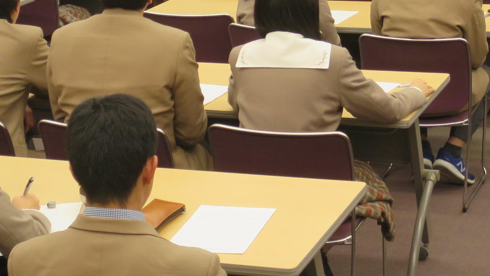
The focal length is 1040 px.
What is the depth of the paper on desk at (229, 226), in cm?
250.4
